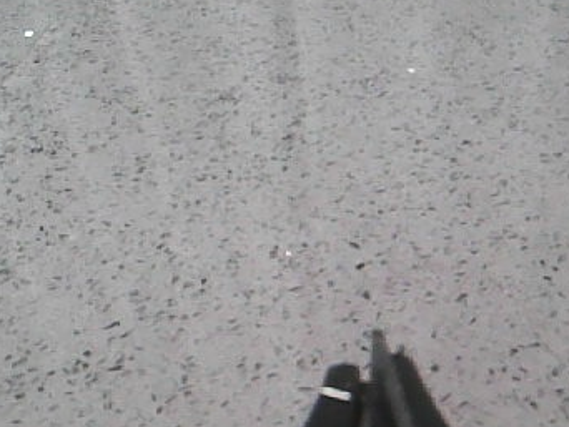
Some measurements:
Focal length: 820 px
farther item, the surface at (233,331) vs the surface at (568,409) = the surface at (233,331)
distance from the surface at (233,331) to the surface at (250,363) = 1.1cm
distance the surface at (157,97) to the surface at (35,274) = 9.4cm
depth reading for the surface at (137,125) = 27.7cm
the surface at (250,363) depth estimate = 18.8cm
closer to camera (the surface at (157,97) vs the surface at (35,274)) = the surface at (35,274)
the surface at (333,334) distance to camera = 19.1cm
the surface at (568,409) distance from the surface at (333,334) = 5.5cm
